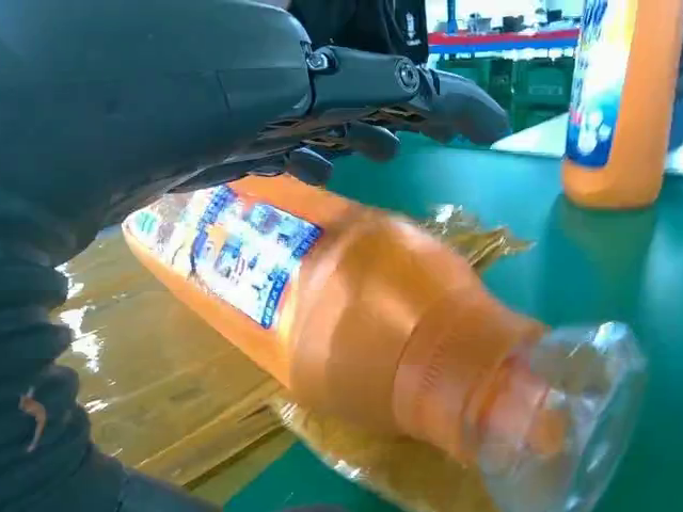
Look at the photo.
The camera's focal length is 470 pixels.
checking depth order, pixel (394,448) or pixel (621,114) nearer the camera?
pixel (394,448)
How far does the camera sit from pixel (261,388)?
about 9 inches
Measure the straight-line distance from pixel (394,448) to pixel (261,388).
about 3 inches
In the actual world, pixel (640,445) is how far from pixel (621,114)?
about 12 inches
Looking at this photo, is pixel (303,441) or pixel (640,445) farther from where the picture was taken?
pixel (303,441)
